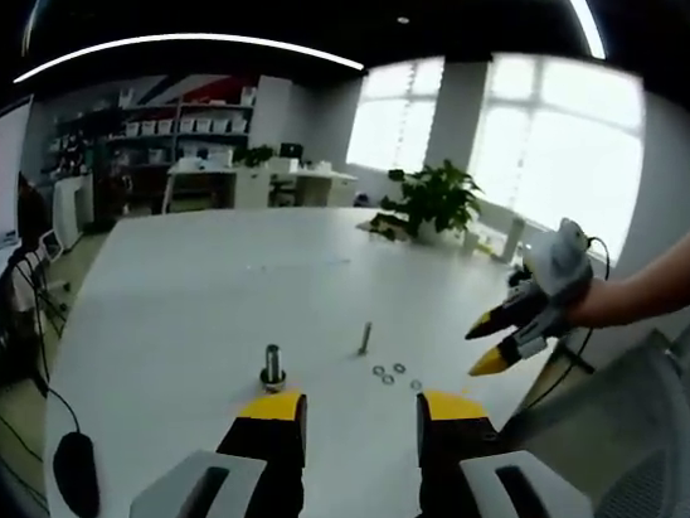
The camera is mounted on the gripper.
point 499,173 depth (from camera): 228 cm
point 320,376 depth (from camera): 35 cm
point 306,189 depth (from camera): 393 cm
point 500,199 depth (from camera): 231 cm
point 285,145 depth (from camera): 356 cm
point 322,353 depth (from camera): 40 cm
